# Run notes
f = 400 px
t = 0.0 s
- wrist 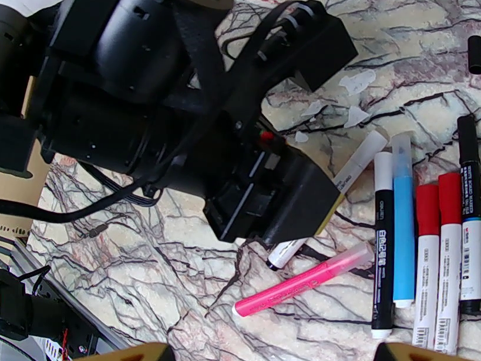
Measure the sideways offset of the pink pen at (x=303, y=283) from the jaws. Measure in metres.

right by 0.018

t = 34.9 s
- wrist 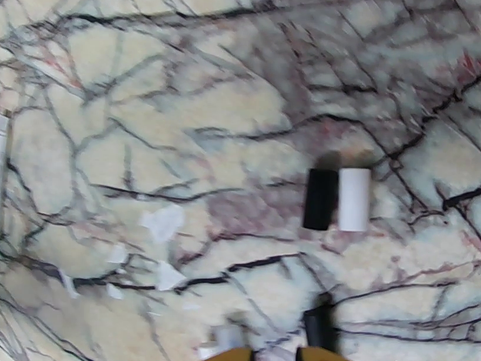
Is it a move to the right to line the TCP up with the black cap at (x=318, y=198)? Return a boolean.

True

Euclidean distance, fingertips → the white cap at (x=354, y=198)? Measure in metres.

0.108

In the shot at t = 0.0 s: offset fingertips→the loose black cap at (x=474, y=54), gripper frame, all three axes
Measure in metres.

right by 0.159, up by 0.012, forward by 0.232

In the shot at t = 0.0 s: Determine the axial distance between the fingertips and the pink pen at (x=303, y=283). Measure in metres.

0.155

